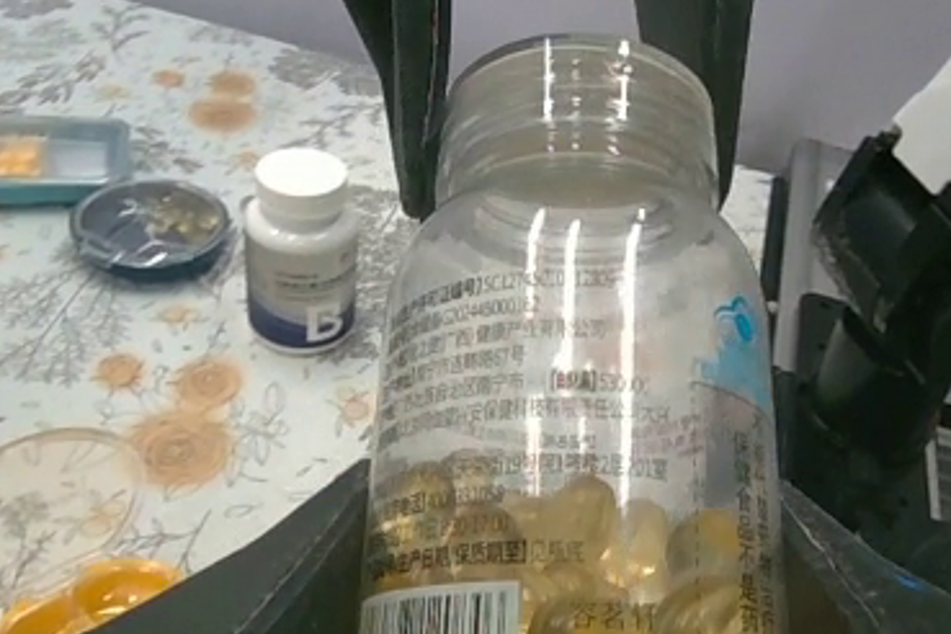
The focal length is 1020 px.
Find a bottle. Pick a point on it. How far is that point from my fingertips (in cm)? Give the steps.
Where the fingertips would meet: at (576, 495), depth ≈ 14.9 cm
Bottle: at (568, 393), depth ≈ 10.4 cm
Forward = object depth − fingertip depth = 10.4 − 14.9 = -4.5 cm
Right of the fingertips ≈ 0.0 cm
Down from the fingertips ≈ -1.6 cm
Straight-line distance = √(forward² + right² + down²) = √((-4.5)² + 0.0² + (-1.6)²) = 4.8 cm
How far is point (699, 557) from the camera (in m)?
0.102
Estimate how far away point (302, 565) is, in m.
0.104
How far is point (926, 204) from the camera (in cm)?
40.5
